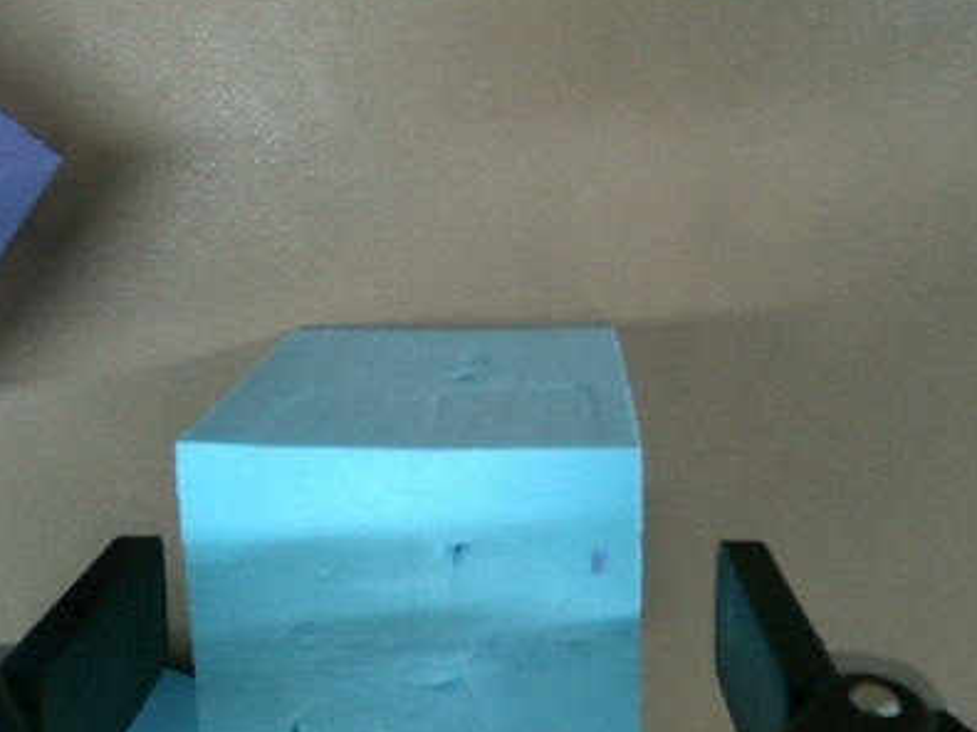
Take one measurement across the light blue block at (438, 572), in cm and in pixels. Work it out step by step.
Real span ≈ 6.0 cm
Edge pixels: (189, 572), (639, 572)
Span in the image = 639 − 189 = 450 px
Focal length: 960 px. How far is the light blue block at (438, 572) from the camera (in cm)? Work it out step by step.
Depth = focal length × real span ÷ span in the image = 960 × 6.0 ÷ 450 = 12.8 cm
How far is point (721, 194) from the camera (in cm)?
17.4
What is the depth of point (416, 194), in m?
0.177
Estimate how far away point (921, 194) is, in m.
0.172
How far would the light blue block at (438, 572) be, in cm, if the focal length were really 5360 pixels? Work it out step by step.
Depth = focal length × real span ÷ span in the image = 5360 × 6.0 ÷ 450 = 71.5 cm
